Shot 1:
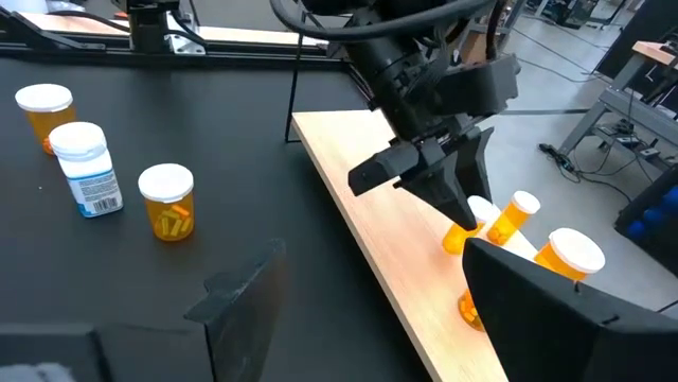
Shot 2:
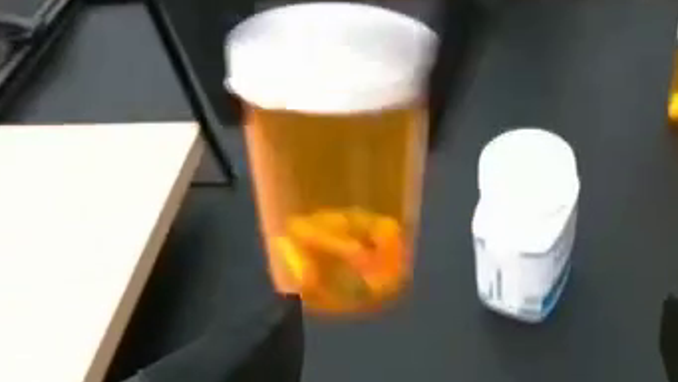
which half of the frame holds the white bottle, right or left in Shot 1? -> left
